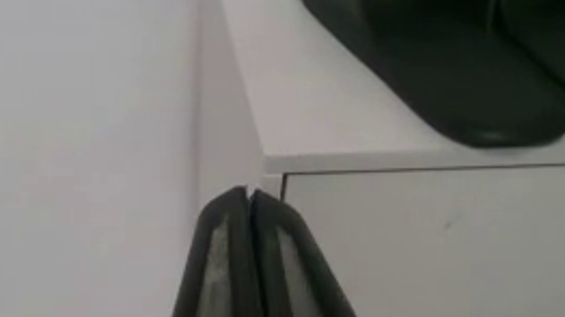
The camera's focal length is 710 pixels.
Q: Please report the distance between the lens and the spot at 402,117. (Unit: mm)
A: Approximately 358 mm.
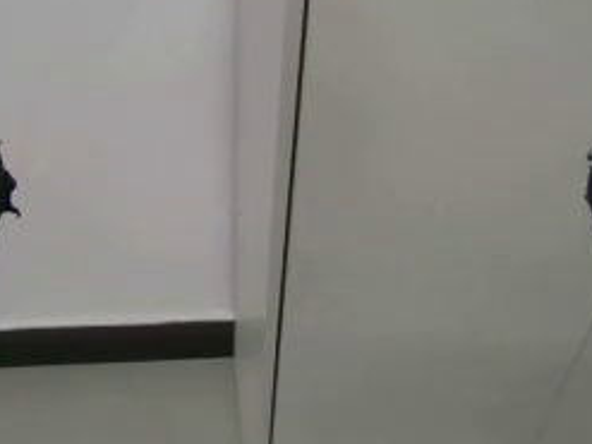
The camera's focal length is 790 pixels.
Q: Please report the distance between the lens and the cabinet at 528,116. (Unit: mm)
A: Approximately 504 mm.
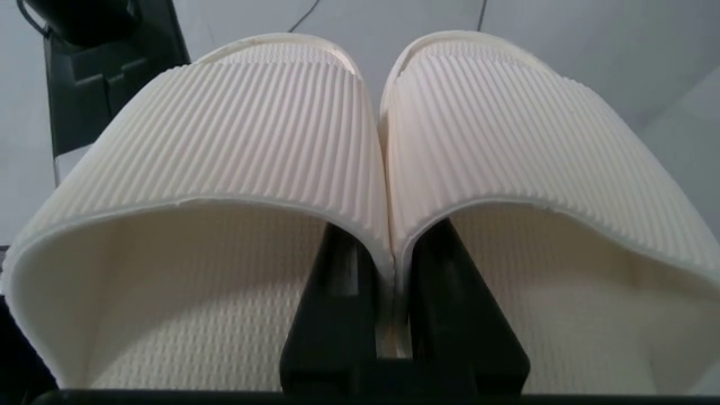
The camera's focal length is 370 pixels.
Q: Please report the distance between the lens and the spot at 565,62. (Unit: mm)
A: Approximately 411 mm.
